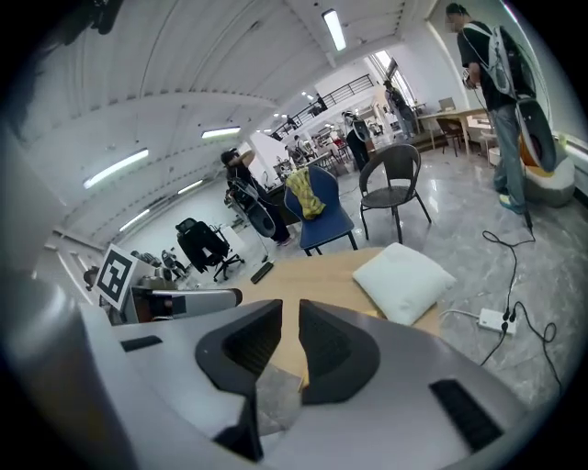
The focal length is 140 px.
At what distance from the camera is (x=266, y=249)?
7.570 feet

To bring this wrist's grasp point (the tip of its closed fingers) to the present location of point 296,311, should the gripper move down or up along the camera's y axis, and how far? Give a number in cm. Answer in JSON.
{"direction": "down", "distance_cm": 23.6}

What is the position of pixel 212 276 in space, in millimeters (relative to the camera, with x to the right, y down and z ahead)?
(-1669, 884, 2589)

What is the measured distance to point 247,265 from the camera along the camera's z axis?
218.7 centimetres

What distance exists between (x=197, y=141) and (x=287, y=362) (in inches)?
177.30

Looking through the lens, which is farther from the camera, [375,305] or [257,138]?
[257,138]

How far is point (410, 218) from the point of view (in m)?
1.106

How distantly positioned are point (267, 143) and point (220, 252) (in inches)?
158.15

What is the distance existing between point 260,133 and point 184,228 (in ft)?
13.287

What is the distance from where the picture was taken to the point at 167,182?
3.455 m

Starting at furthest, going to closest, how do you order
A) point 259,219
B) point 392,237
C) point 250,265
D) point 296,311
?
point 250,265, point 259,219, point 392,237, point 296,311

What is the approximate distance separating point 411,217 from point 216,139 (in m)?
4.798

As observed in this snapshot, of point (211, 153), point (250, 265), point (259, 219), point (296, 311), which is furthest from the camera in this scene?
point (211, 153)

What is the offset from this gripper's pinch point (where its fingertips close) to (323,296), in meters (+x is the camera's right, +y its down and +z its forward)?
(0.119, 0.174, 0.365)

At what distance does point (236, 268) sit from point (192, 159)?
145.98 inches

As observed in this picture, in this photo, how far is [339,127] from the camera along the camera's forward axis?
2.363 metres

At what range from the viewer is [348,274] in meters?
0.491

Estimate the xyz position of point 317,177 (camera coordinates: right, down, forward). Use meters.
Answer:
(0.192, -0.447, 1.040)

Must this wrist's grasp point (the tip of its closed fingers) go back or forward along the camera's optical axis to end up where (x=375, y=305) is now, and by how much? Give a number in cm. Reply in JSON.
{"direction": "forward", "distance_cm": 24.0}

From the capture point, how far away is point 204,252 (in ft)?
6.417

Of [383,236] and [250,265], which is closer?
[383,236]

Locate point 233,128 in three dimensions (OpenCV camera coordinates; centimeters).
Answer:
(-148.7, -265.2, 284.3)

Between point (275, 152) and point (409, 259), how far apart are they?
16.510ft

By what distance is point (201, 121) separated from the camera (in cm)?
226.7

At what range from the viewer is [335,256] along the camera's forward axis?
2.011 ft

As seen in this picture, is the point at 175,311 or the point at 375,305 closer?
the point at 175,311

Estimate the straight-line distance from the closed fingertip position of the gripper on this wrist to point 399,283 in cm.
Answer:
33.6
